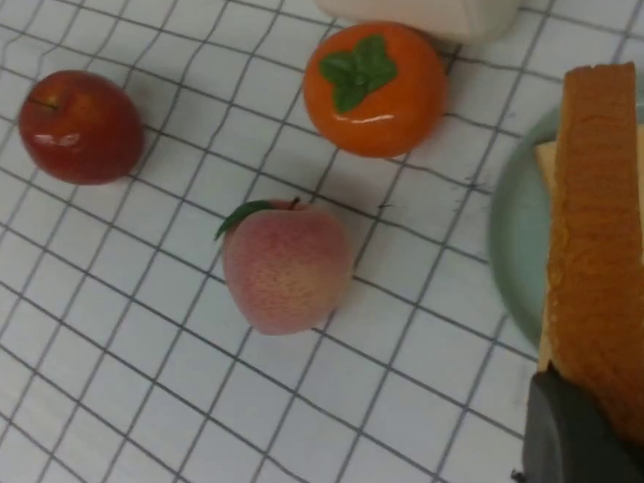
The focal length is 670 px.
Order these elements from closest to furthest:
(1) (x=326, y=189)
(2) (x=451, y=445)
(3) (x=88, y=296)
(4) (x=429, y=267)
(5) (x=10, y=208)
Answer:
(2) (x=451, y=445), (4) (x=429, y=267), (1) (x=326, y=189), (3) (x=88, y=296), (5) (x=10, y=208)

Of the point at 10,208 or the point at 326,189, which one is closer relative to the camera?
the point at 326,189

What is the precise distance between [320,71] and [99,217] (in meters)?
0.223

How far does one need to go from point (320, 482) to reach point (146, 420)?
0.132m

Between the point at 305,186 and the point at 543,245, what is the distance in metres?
0.162

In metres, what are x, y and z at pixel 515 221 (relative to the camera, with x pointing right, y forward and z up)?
(0.113, 0.389, 0.012)

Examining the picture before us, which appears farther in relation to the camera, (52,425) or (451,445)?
(52,425)

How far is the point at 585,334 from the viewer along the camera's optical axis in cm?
10.3

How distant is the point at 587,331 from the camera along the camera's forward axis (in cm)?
10.4

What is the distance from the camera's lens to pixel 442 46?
452 mm

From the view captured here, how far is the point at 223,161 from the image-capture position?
491 millimetres

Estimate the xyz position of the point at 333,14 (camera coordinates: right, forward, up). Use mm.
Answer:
(8, 438, 147)

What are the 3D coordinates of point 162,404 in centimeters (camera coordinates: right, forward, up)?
(-10.6, 44.5, -10.9)

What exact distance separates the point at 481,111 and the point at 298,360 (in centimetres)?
19.6

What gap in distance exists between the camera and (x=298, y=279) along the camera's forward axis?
14.13 inches

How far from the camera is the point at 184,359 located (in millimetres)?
450

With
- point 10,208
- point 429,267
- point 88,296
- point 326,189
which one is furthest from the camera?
point 10,208

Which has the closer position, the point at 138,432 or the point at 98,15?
the point at 138,432

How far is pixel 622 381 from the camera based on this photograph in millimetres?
97

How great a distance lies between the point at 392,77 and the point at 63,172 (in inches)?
9.30

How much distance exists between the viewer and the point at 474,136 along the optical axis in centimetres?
42.3

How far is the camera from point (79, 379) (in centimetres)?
47.9

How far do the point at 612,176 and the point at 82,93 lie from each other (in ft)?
1.340
